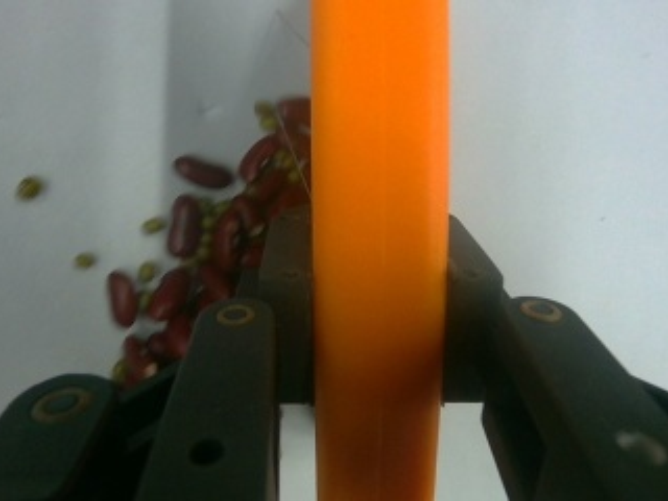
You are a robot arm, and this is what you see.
**Question:** In the actual world, the surface at (218, 103) is how far from the surface at (608, 397)? (Unit: millimeters) A rough figure will do.
**Answer:** about 111mm

**Question:** What's the camera's distance to the surface at (608, 213)? (Unit: millimeters) A rough figure will do.
**Answer:** about 197mm

**Question:** Which is nearer in depth, the surface at (276, 270) or the surface at (608, 397)?
**Answer:** the surface at (608, 397)

**Question:** How much distance separates the camera from the surface at (149, 406)? (Unit: millimeters) A rough figure will do.
**Answer:** about 64mm

**Question:** Can you tell if the surface at (558, 420) is closer to the camera than the surface at (105, 130)? (Y/N)
**Answer:** Y

**Question:** Tell me how far into the scene the surface at (218, 103) sits, measured from the camera. (Unit: millimeters) A rough figure will do.
**Answer:** about 123mm

